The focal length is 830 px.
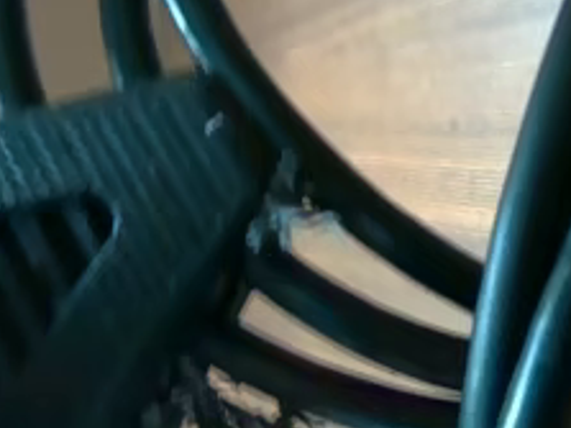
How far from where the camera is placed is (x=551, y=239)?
69 mm

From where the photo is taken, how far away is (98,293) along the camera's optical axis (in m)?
0.085

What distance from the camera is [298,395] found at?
8.9 centimetres

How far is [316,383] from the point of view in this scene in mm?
89

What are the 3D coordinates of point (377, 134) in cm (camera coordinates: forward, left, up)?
(48.8, -5.5, 4.7)

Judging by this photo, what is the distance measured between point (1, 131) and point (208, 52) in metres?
0.021

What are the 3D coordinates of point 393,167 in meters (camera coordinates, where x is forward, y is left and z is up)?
(0.471, -0.062, 0.026)

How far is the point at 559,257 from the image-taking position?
0.069 meters

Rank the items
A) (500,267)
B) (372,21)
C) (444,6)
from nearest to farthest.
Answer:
1. (500,267)
2. (444,6)
3. (372,21)

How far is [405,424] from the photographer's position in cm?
8.8

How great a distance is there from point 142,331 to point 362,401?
0.023 m

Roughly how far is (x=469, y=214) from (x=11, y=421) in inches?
13.36

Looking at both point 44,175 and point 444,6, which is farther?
point 444,6

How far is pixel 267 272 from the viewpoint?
8.8 cm

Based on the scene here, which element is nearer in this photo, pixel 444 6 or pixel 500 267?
pixel 500 267

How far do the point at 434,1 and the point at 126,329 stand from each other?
0.372m

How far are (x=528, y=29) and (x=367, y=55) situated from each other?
15.1cm

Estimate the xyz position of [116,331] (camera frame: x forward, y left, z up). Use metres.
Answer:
(0.084, 0.015, -0.011)

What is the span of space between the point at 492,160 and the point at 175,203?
321 mm

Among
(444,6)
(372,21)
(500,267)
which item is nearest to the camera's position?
(500,267)

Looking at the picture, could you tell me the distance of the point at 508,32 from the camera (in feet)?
1.206

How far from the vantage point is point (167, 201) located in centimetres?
8.3
